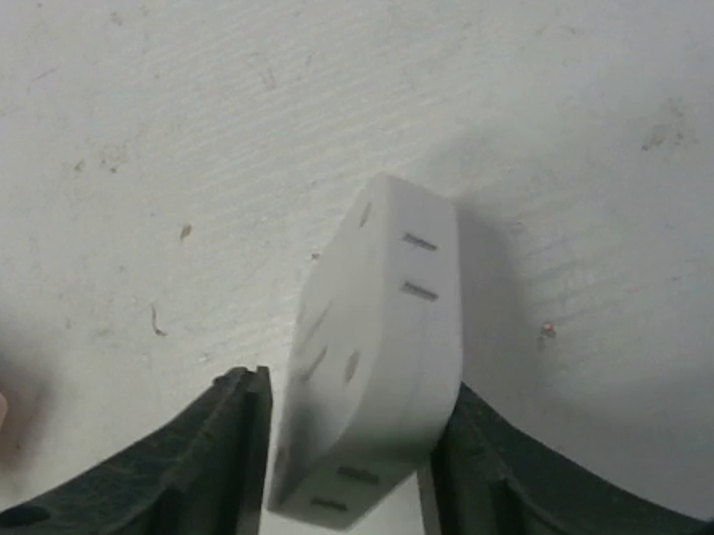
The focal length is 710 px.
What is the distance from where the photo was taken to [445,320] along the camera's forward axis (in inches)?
4.87

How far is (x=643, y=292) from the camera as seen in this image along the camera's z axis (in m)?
0.163

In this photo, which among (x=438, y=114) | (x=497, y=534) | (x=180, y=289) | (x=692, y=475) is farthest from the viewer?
(x=180, y=289)

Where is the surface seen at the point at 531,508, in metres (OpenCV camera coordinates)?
(0.018, 0.025, 0.073)

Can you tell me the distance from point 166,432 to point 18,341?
0.148 metres

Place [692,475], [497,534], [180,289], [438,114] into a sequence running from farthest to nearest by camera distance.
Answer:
[180,289], [438,114], [692,475], [497,534]

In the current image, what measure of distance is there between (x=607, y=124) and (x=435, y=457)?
0.312 ft

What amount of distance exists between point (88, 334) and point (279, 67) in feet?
0.327

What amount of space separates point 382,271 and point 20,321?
0.152m

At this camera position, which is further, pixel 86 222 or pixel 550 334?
pixel 86 222

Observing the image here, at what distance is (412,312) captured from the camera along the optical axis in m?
0.122

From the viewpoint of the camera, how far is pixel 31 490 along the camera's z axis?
0.219m

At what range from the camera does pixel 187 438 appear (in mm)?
99

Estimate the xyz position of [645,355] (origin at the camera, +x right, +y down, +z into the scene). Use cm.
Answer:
(6.6, 2.0, 16.2)

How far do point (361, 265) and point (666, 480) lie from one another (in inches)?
3.43

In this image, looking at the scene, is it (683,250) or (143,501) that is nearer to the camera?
(143,501)

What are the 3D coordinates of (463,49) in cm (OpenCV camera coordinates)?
(2.7, -5.6, 18.3)

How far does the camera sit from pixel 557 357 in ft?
0.552

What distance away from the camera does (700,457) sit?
6.13 inches

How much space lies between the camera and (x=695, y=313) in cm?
15.9

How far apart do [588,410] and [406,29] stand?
0.108 m

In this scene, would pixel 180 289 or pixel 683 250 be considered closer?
pixel 683 250

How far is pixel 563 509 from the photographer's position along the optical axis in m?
0.073
